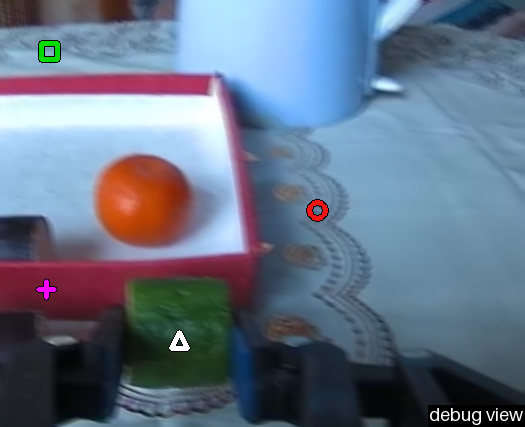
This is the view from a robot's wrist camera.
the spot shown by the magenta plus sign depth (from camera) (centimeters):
18.5
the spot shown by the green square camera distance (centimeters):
49.5
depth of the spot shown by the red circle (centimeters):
28.1
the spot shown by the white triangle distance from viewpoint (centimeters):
12.6
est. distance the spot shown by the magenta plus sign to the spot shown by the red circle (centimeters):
14.5
